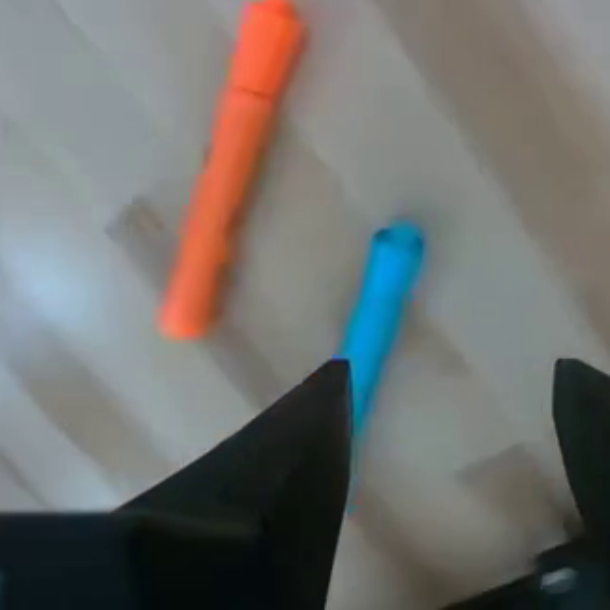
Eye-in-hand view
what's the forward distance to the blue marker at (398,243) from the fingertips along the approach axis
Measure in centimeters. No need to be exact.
10cm

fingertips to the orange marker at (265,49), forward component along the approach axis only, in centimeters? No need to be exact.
10cm

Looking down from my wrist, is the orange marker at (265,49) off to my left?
yes

